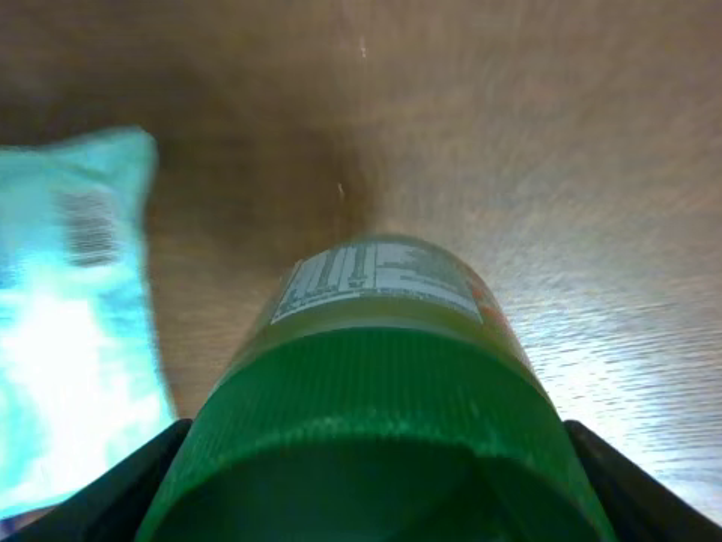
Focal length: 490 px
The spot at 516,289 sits 18.8 cm from the camera.
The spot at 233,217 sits 17.5 cm from the camera.
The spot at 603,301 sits 19.1 cm from the camera.
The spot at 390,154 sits 17.2 cm from the camera.
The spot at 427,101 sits 16.7 cm from the camera.
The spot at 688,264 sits 18.9 cm from the camera.
